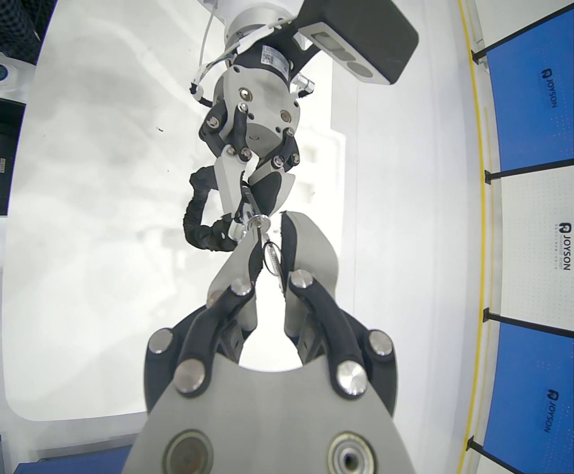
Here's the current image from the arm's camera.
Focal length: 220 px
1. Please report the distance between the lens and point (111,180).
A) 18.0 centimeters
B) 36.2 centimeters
B)
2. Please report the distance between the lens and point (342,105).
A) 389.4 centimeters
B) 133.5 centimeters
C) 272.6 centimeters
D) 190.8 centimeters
B)
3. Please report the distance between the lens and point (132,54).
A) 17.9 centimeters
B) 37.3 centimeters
B)
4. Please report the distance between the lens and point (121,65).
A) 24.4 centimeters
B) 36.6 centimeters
B)
